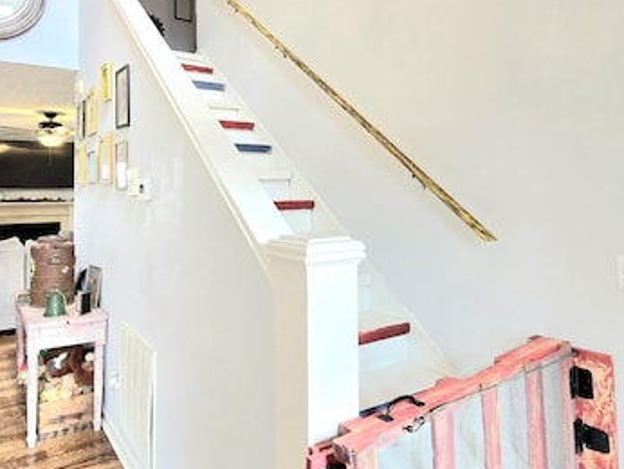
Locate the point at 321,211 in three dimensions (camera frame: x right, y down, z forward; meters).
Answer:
(0.05, -0.15, 2.85)

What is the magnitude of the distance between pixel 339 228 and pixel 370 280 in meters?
0.38

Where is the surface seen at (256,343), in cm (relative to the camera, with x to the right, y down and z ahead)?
(-16, 30, 143)

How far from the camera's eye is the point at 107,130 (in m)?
2.86

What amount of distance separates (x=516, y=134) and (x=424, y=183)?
1.46ft

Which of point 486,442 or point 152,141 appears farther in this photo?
point 152,141

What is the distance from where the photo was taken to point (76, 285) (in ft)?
11.1

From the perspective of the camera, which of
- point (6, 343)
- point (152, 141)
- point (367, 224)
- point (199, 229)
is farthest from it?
point (6, 343)

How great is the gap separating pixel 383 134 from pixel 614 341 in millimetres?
1308

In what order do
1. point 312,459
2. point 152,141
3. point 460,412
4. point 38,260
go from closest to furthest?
1. point 312,459
2. point 460,412
3. point 152,141
4. point 38,260

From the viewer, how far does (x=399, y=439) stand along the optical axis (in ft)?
3.83

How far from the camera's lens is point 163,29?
19.6ft

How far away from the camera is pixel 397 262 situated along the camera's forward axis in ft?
8.01

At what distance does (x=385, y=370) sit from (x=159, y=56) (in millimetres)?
1727

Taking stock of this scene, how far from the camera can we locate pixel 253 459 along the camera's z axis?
149 cm

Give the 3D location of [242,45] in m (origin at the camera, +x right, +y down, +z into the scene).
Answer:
(-0.55, -1.47, 3.67)

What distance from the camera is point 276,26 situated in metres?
3.26

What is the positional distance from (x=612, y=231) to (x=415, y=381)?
934mm

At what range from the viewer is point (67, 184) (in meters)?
8.36

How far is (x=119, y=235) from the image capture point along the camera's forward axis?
2.70m

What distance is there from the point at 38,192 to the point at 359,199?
24.1ft

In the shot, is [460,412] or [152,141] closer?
[460,412]

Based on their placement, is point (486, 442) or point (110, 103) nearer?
point (486, 442)
